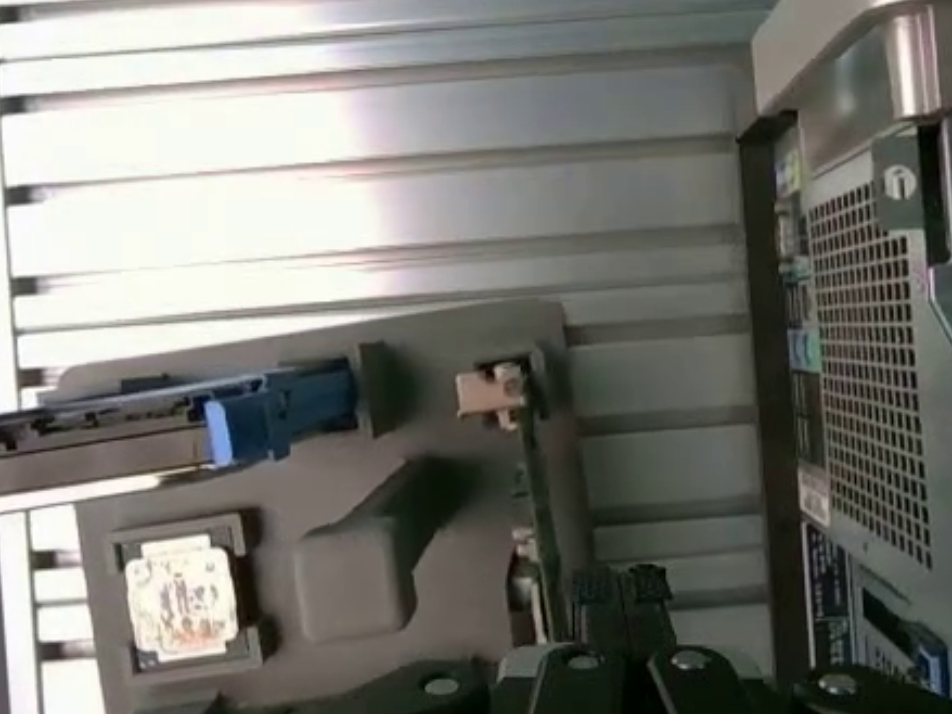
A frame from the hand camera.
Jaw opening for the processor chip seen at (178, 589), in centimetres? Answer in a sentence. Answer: The true width of the processor chip seen at (178, 589) is 4.4 cm.
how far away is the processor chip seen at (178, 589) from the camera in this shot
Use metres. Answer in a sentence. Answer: In camera coordinates, the processor chip seen at (178, 589) has a depth of 0.346 m.
